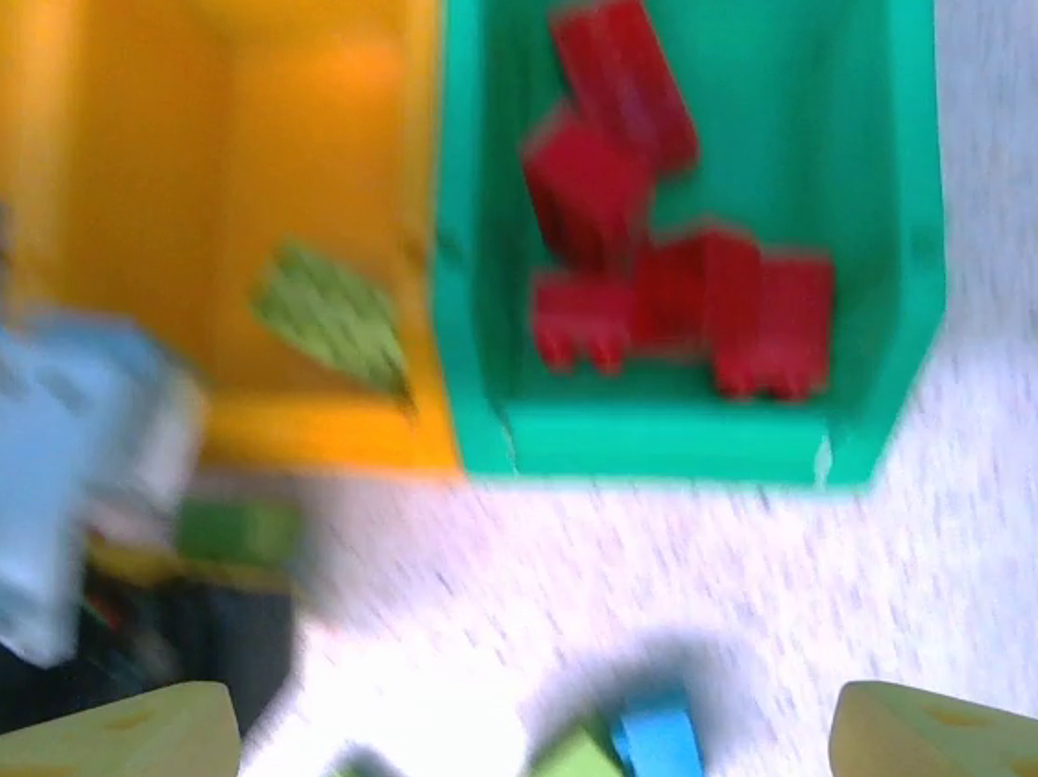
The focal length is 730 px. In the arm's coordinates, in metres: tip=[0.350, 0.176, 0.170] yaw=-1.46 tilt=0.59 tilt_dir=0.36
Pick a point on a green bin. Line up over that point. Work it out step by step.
Green bin: pixel (889, 277)
Spot straight below the gripper: (607, 602)
Offset right in the image ≈ 0.075 m
Offset up in the image ≈ 0.084 m
Image right, in the arm's axes = (cos(yaw), sin(yaw)) = (cos(-1.46), sin(-1.46)) = (0.111, -0.994)
Image up, in the arm's axes = (-sin(yaw), cos(yaw)) = (0.994, 0.111)
Move = offset right × image right + offset up × image up = 0.075 × (0.111, -0.994) + 0.084 × (0.994, 0.111) = (0.092, -0.065) m
Target = tip + move = (0.350, 0.176) + (0.092, -0.065) = (0.442, 0.111) m
Length of the move = √(0.092² + (-0.065)²) = 0.113 m
Lined up already (within 0.02 m)? 0.113 ≥ 0.02, so no
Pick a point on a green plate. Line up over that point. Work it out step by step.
Green plate: pixel (325, 314)
Spot straight below the gripper: (607, 602)
Offset right in the image ≈ -0.093 m
Offset up in the image ≈ 0.100 m
Image right, in the arm's axes = (cos(yaw), sin(yaw)) = (cos(-1.46), sin(-1.46)) = (0.111, -0.994)
Image up, in the arm's axes = (-sin(yaw), cos(yaw)) = (0.994, 0.111)
Move = offset right × image right + offset up × image up = -0.093 × (0.111, -0.994) + 0.100 × (0.994, 0.111) = (0.089, 0.104) m
Target = tip + move = (0.350, 0.176) + (0.089, 0.104) = (0.439, 0.280) m
Length of the move = √(0.089² + 0.104²) = 0.137 m
Lined up already (within 0.02 m)? 0.137 ≥ 0.02, so no
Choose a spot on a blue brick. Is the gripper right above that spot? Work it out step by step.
Blue brick: pixel (665, 757)
Spot straight below the gripper: (607, 602)
Offset right in the image ≈ 0.017 m
Offset up in the image ≈ -0.042 m
Image right, in the arm's axes = (cos(yaw), sin(yaw)) = (cos(-1.46), sin(-1.46)) = (0.111, -0.994)
Image up, in the arm's axes = (-sin(yaw), cos(yaw)) = (0.994, 0.111)
Move = offset right × image right + offset up × image up = 0.017 × (0.111, -0.994) + (-0.042) × (0.994, 0.111) = (-0.040, -0.022) m
Target = tip + move = (0.350, 0.176) + (-0.040, -0.022) = (0.310, 0.154) m
Length of the move = √((-0.040)² + (-0.022)²) = 0.046 m
Lined up (within 0.02 m)? 0.046 ≥ 0.02, so no
